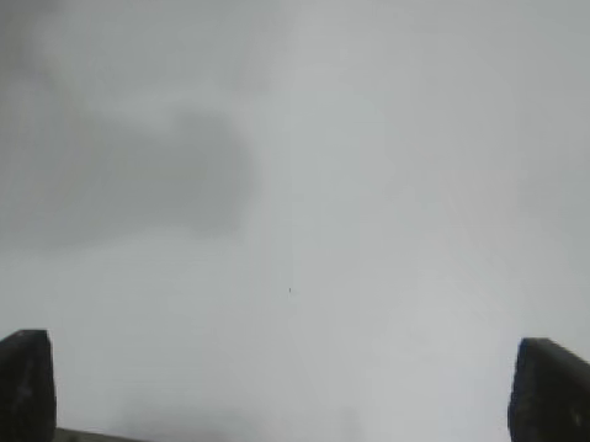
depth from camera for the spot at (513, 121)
Roughly 30.7 cm.
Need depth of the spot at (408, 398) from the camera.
The camera is 30.0 cm from the spot at (408, 398).
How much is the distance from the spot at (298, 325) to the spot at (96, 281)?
Estimated: 9.7 cm.
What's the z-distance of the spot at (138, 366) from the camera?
29.4 cm from the camera.
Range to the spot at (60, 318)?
The spot at (60, 318) sits about 29.4 cm away.
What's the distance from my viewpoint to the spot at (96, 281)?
29.5 cm from the camera.
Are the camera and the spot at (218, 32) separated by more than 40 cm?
no
